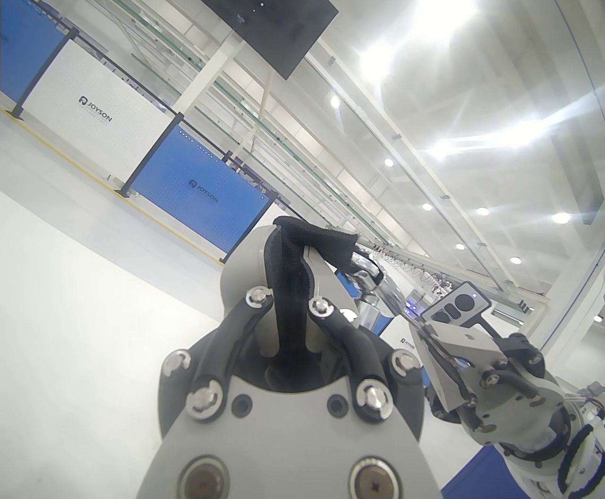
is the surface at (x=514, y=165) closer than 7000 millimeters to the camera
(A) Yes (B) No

(A) Yes

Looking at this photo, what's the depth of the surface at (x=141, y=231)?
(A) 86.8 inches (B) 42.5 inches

(A) 86.8 inches

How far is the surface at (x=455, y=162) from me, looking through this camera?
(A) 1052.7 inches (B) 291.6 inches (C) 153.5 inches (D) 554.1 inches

(C) 153.5 inches

